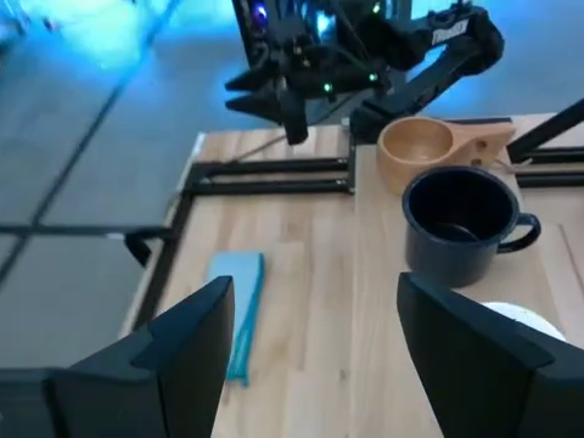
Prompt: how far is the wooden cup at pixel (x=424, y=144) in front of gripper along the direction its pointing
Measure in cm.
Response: 40.4 centimetres.

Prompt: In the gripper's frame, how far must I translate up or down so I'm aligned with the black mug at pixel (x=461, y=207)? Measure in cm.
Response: Down by 6.9 centimetres.

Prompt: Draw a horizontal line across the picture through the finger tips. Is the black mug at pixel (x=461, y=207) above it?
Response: Yes.

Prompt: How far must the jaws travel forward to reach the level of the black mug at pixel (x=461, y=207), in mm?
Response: 296 millimetres.

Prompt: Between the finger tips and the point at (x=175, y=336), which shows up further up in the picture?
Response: The finger tips.

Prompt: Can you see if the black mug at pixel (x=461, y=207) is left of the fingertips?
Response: No.

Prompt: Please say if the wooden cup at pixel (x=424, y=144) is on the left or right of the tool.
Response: Right.

